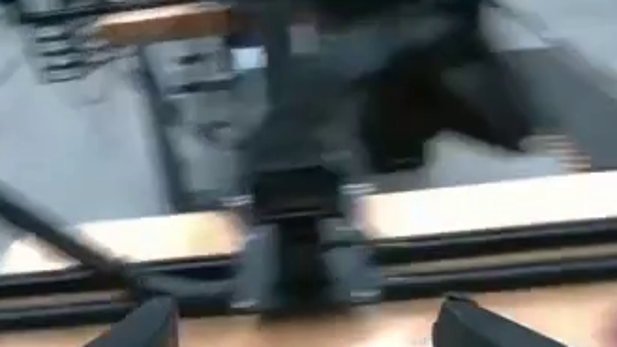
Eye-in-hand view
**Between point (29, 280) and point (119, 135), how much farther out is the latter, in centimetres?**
237.9cm.

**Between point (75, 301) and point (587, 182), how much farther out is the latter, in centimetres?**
12.2cm.

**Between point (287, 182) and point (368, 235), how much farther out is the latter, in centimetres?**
11.8cm.

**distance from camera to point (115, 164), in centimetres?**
272.4cm.

